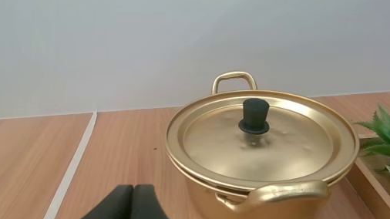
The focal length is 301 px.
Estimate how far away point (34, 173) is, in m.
0.38
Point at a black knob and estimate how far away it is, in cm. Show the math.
Pixel: (254, 115)
Opposite edges: (253, 133), (254, 98)
Apparent size = √((254 - 253)² + (133 - 98)²) = 35 px
True size ≈ 3.2 cm
Distance = focal length · true size / apparent size = 301 · 3.2 / 35 = 27.5 cm
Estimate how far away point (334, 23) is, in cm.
42.2
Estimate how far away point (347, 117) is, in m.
0.42
